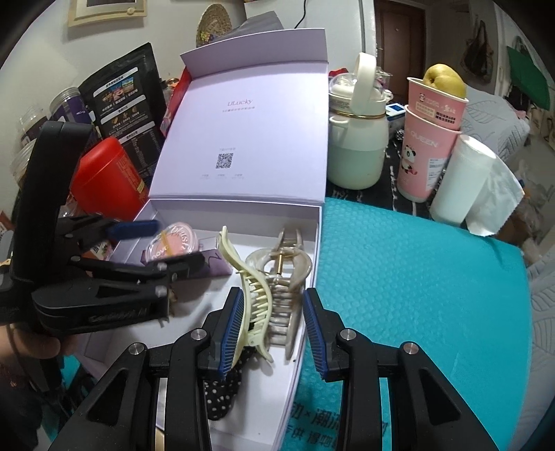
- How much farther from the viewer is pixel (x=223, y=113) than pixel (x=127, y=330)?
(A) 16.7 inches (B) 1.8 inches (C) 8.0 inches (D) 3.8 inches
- B
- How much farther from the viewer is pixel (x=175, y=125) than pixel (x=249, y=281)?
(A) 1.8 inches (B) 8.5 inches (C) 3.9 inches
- C
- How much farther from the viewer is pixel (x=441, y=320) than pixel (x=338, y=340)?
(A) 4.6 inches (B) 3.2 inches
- B
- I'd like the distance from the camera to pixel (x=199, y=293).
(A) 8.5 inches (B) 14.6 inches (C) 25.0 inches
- A
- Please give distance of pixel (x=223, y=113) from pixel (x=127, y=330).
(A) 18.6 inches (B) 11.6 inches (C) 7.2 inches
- B
